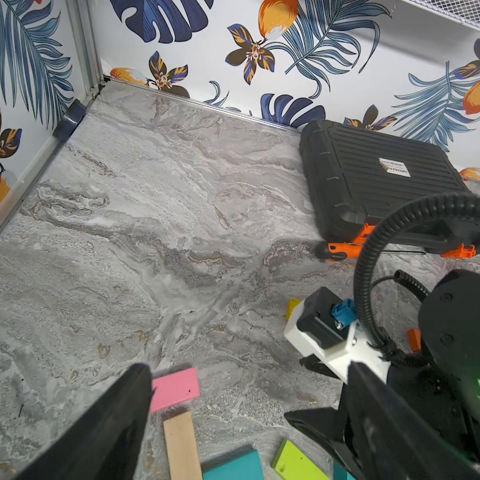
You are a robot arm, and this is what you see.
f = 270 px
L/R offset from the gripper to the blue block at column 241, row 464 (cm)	0.9 to the left
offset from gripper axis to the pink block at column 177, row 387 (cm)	8.3 to the left; 20.1 down
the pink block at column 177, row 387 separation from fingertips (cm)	25.4
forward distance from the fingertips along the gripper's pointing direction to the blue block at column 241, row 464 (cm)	8.5
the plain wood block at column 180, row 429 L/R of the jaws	left
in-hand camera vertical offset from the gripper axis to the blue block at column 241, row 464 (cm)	25.1 down
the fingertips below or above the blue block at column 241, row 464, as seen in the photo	above
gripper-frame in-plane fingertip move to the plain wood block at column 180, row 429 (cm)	7.5 to the left; 22.3 down
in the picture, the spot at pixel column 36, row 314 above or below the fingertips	above
